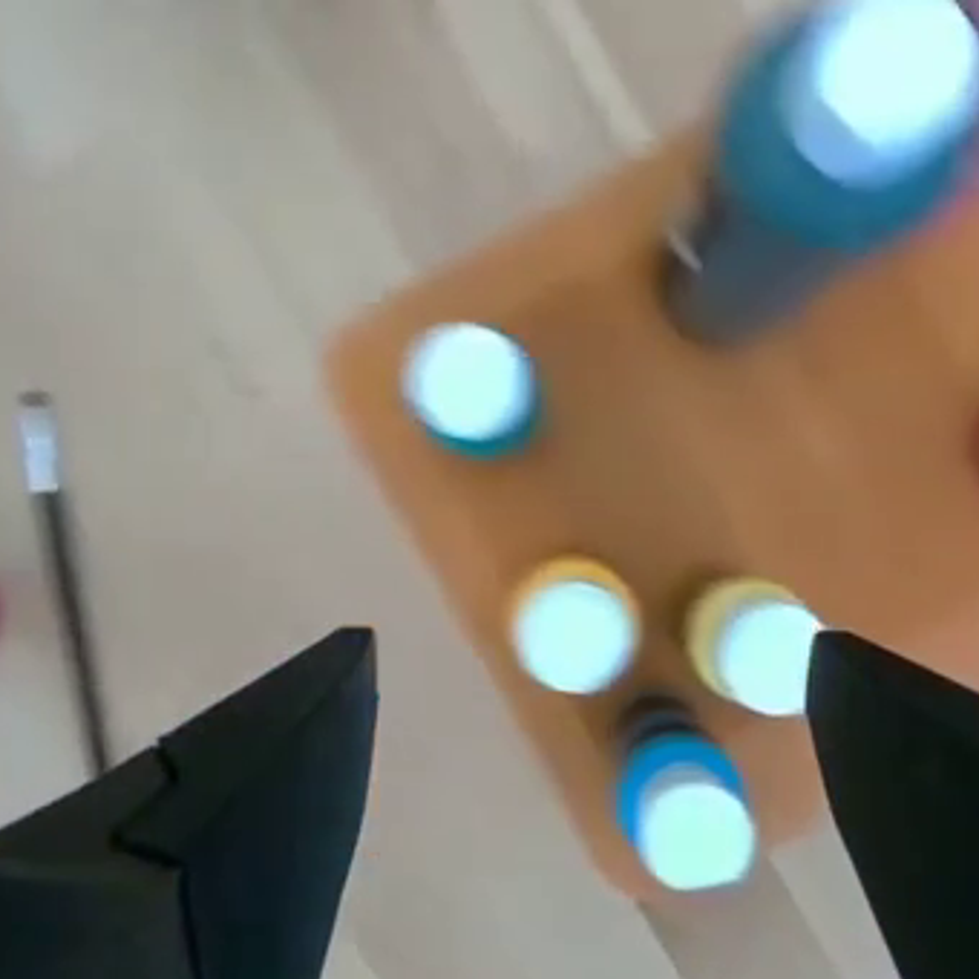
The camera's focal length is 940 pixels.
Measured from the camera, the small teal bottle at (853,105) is 15.7 centimetres away.
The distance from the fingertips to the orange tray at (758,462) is 22.5 centimetres.
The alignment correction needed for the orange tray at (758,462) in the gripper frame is 7.2 centimetres to the right and 4.1 centimetres down.
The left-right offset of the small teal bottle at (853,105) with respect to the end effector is 4.7 centimetres to the right.
